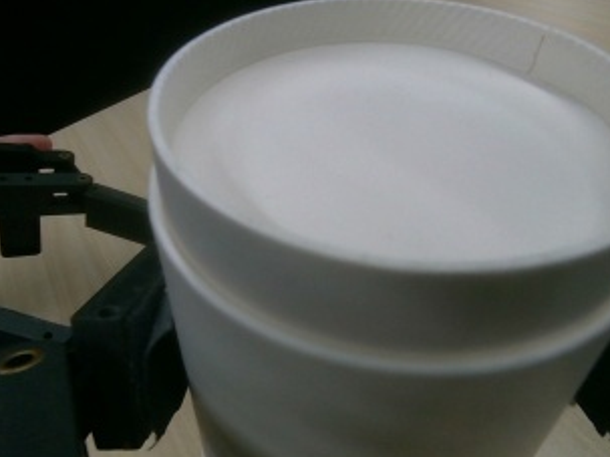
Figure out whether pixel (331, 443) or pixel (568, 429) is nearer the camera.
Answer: Pixel (331, 443).
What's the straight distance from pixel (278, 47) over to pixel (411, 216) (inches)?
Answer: About 1.7 in.
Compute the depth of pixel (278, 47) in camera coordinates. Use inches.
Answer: About 3.1 in.
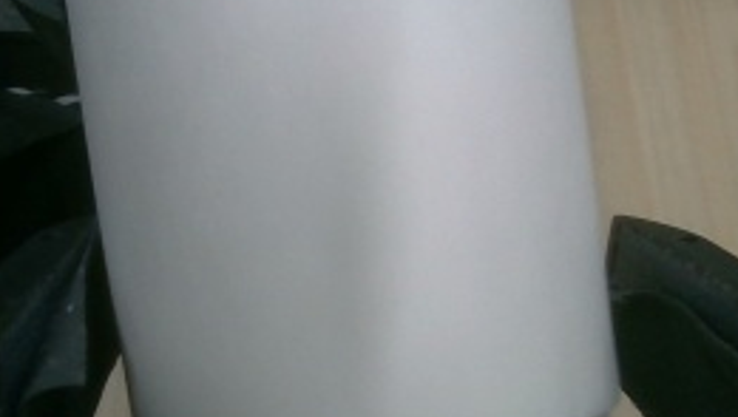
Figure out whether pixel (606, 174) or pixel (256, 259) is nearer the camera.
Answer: Pixel (256, 259).
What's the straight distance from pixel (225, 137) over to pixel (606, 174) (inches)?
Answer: About 8.1 in.
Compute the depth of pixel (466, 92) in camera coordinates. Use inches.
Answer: About 2.5 in.
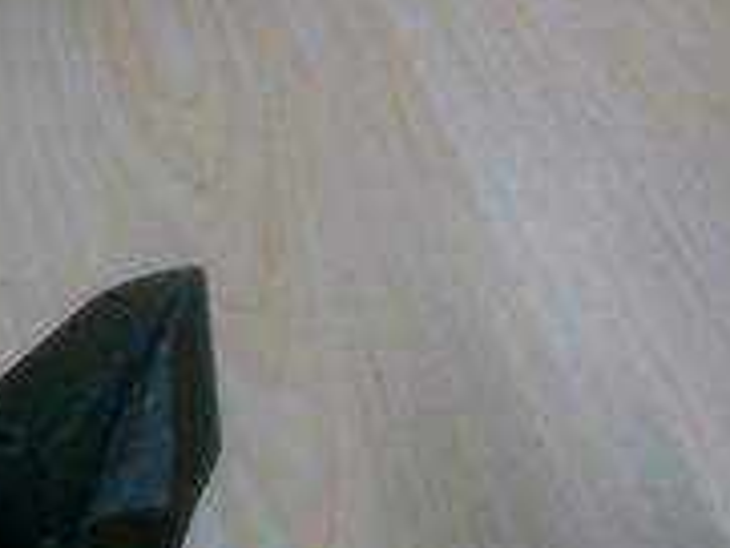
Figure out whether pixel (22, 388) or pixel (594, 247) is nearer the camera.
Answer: Pixel (22, 388).
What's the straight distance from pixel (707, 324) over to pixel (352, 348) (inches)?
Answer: About 2.4 in.
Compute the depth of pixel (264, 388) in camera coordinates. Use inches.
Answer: About 6.0 in.
